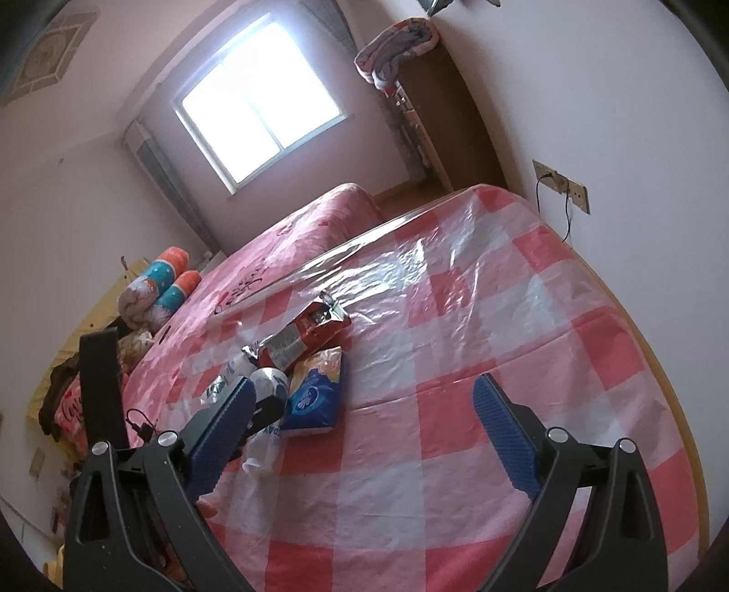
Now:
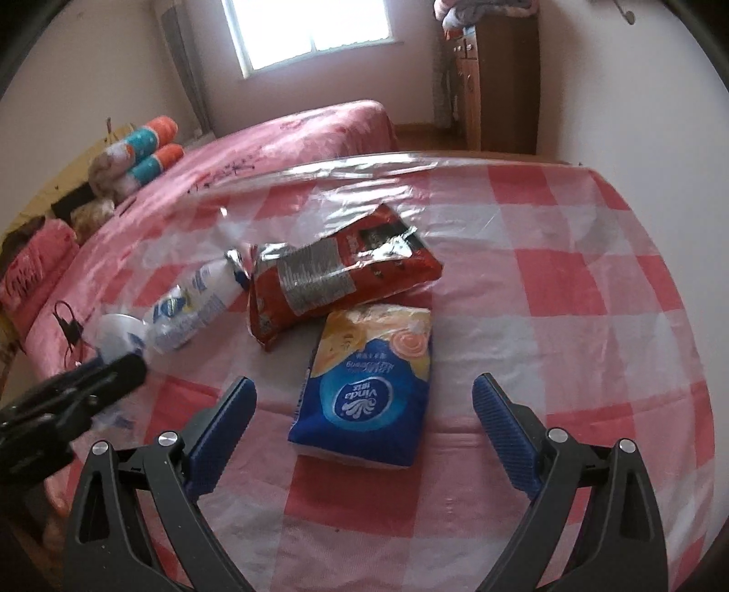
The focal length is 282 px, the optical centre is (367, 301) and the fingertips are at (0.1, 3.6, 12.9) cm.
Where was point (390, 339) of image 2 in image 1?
[318, 367]
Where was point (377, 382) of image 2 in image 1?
[311, 388]
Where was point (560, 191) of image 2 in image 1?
[448, 222]
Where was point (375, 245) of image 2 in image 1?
[317, 319]
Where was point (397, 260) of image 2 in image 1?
[324, 324]
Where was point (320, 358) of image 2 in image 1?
[291, 389]
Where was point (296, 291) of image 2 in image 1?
[278, 358]
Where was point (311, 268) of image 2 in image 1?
[285, 343]
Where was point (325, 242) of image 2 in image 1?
[289, 327]
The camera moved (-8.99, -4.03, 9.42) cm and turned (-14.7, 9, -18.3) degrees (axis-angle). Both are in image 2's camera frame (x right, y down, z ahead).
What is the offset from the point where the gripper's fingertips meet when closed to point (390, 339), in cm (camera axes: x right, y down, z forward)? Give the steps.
In image 1: (318, 367)
Lens distortion: small
With the camera's turn undone = (318, 367) rotated by (14.7, -9, 18.3) degrees = (265, 270)
Parallax in x = 265 - 390 = -125 px
Pixels from centre = 265 - 367 = -102 px
Depth = (focal length × move right - pixels from centre × move ahead) / parallax = (282 × (-8.99) - (-102) × 9.42) / (-125) = (-2535.18 - (-960.84)) / (-125) = -1574.34 / (-125) = 12.6 cm
Right of the camera = (x - centre x) × depth / focal length = (390 - 367) × 12.6 / 282 = 1.0 cm
Down from the camera = (y - centre y) × depth / focal length = (339 - 301) × 12.6 / 282 = 1.7 cm
Offset = (right, down, depth) - fingertips = (1.0, 1.7, 12.6) - (0.1, 3.6, 12.9) = (0.9, -1.9, -0.3) cm
Would closing now pinch that exact spot? no
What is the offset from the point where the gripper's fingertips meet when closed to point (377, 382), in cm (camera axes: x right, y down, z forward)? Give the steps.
In image 1: (311, 388)
Lens distortion: small
With the camera's turn undone = (311, 388) rotated by (14.7, -9, 18.3) degrees = (253, 287)
Parallax in x = 253 - 377 = -124 px
Pixels from centre = 253 - 367 = -114 px
Depth = (focal length × move right - pixels from centre × move ahead) / parallax = (282 × (-8.99) - (-114) × 9.42) / (-124) = (-2535.18 - (-1073.88)) / (-124) = -1461.3 / (-124) = 11.8 cm
Right of the camera = (x - centre x) × depth / focal length = (377 - 367) × 11.8 / 282 = 0.4 cm
Down from the camera = (y - centre y) × depth / focal length = (382 - 301) × 11.8 / 282 = 3.4 cm
Offset = (right, down, depth) - fingertips = (0.4, 3.4, 11.8) - (0.1, 3.6, 12.9) = (0.3, -0.2, -1.1) cm
Would closing now pinch that exact spot? yes
